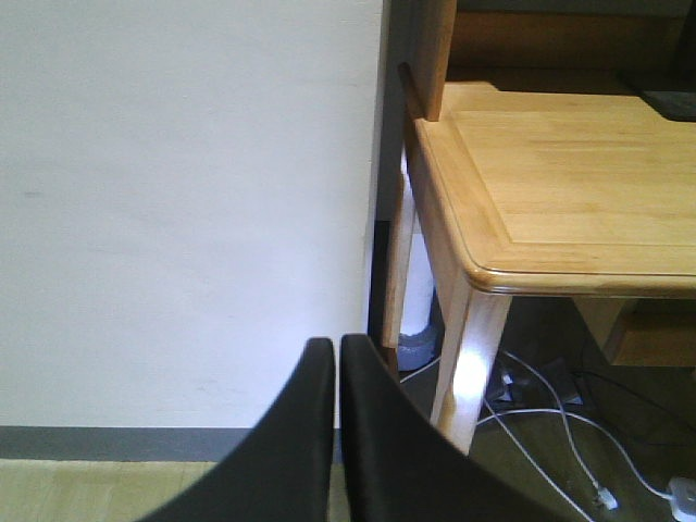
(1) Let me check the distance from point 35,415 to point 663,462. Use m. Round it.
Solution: Approximately 1.28 m.
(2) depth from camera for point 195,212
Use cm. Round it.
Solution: Approximately 76 cm.
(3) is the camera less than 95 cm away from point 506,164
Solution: Yep.
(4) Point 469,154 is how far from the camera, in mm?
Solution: Approximately 612 mm.
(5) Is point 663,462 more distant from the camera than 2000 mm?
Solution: Nope.
